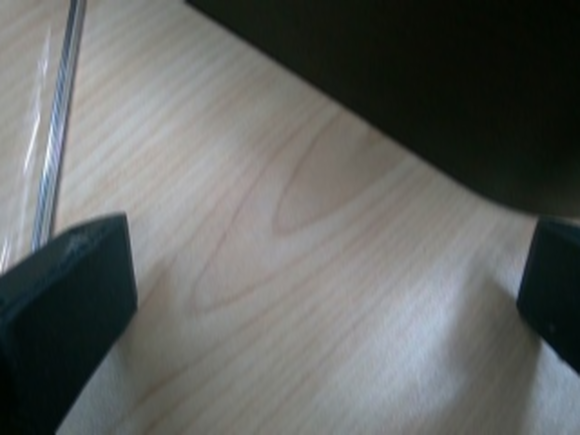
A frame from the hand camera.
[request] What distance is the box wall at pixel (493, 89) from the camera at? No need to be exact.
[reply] 3 inches
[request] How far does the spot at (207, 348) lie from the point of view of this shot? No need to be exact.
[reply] 4 inches
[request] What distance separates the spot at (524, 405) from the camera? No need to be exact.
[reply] 3 inches
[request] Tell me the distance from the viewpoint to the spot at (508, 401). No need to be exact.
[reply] 3 inches
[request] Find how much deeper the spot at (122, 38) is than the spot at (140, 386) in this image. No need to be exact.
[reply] 2 inches
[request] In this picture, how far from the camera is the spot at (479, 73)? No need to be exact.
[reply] 3 inches
